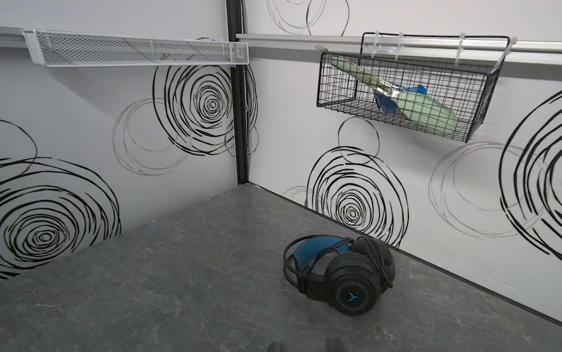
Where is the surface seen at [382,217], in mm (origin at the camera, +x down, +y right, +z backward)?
(103, 269, -688)

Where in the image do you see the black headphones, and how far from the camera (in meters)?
(345,275), 0.432 meters

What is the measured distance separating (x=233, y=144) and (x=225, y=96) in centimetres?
14.8

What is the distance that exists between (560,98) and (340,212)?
51.0 cm

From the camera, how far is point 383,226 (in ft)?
2.271

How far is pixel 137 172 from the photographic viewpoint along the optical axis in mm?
753

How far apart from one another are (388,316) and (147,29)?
0.787 meters

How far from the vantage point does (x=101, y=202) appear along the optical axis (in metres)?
0.708

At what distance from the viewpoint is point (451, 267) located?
58.7 centimetres

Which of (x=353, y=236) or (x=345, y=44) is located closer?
(x=345, y=44)

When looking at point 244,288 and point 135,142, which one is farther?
point 135,142

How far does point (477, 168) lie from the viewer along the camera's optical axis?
0.519 m

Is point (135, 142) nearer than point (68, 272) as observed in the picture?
No

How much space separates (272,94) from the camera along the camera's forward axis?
862mm

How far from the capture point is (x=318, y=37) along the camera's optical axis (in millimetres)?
645

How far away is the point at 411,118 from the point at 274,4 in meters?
0.543

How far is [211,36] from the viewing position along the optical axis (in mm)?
817

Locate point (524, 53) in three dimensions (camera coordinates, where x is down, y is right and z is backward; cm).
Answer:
(-18.1, 38.7, -41.1)
